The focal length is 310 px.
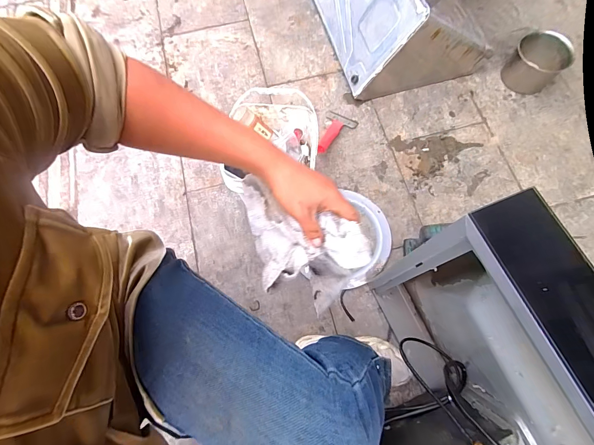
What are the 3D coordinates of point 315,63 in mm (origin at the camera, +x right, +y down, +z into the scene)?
(61, -518, 1007)

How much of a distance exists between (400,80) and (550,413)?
879 mm

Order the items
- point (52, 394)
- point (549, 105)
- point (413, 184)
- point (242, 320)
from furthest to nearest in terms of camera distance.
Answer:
point (549, 105) → point (413, 184) → point (242, 320) → point (52, 394)

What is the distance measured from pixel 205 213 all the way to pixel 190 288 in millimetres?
502

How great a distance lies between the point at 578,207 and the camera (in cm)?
87.0

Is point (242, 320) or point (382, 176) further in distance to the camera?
point (382, 176)

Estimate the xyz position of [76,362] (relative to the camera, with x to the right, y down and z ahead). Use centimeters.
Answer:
(-12.9, 8.2, 18.2)

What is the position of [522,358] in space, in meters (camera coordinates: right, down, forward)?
(0.279, 0.169, 0.384)

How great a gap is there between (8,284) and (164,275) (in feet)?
0.710

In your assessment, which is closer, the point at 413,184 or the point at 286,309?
the point at 286,309

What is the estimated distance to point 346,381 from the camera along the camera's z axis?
0.316 meters

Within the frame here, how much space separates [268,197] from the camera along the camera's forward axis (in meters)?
0.394

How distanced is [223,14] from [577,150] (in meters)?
1.211

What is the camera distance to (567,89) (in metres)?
1.015

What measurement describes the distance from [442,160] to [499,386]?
62.2 cm

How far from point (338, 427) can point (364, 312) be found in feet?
1.678

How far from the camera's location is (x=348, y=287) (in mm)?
785

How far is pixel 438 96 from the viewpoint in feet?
3.208

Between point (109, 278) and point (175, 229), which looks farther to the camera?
point (175, 229)

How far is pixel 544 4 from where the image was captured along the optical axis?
1156 mm

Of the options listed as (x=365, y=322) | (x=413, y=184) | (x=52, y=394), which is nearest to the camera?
(x=52, y=394)

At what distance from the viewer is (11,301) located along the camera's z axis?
0.502 feet

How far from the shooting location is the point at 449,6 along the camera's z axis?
1035 mm
